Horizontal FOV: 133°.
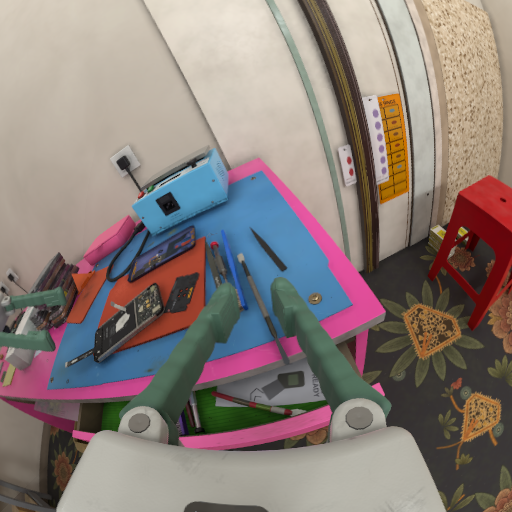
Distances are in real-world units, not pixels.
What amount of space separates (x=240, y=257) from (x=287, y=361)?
168mm

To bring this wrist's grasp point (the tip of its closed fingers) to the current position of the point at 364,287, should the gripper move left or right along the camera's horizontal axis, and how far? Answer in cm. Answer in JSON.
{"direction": "right", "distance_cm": 11.2}

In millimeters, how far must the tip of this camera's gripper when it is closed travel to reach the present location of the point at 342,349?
105

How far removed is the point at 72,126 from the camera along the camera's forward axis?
1.511ft

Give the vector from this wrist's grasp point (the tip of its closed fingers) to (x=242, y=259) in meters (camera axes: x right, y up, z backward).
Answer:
(-0.018, 0.030, -0.131)

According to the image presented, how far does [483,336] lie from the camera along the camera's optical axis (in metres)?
0.544

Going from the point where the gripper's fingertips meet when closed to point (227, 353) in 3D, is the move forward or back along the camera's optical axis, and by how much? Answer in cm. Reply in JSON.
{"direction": "forward", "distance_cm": 3.7}

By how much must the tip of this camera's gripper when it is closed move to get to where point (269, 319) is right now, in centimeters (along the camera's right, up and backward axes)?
(1.4, -3.0, -4.3)

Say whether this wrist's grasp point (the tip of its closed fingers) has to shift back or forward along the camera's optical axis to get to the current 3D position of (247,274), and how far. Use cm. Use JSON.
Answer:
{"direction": "forward", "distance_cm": 10.2}

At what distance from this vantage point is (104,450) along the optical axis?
3.5 cm

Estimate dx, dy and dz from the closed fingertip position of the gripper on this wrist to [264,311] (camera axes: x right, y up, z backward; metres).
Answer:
(0.010, -0.023, -0.051)

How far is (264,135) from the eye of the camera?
2.048ft

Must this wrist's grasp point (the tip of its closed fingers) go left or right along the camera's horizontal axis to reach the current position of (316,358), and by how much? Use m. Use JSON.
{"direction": "right", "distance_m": 0.030}

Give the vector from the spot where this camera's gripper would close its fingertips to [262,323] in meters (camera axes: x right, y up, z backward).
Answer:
(0.008, -0.036, -0.049)

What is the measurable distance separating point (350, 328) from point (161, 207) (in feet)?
1.456

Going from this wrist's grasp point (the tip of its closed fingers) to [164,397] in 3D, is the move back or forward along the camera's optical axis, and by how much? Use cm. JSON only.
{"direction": "back", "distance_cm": 9.9}

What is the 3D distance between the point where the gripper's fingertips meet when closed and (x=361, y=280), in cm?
11.9

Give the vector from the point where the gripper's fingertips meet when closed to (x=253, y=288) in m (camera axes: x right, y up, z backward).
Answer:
(-0.002, -0.003, -0.081)

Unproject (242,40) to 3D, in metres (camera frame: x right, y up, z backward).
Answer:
(-0.039, 0.626, -0.420)
